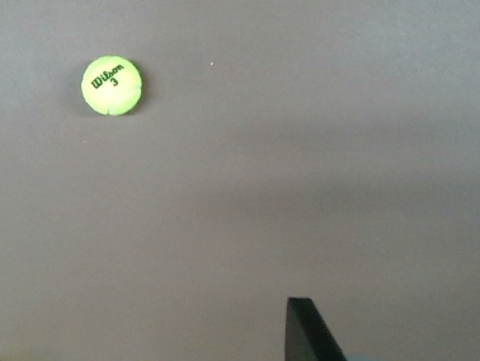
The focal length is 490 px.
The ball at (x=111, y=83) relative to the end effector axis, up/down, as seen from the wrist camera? 9.0 cm up
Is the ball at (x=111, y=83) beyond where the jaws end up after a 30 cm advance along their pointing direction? yes
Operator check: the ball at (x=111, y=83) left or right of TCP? left
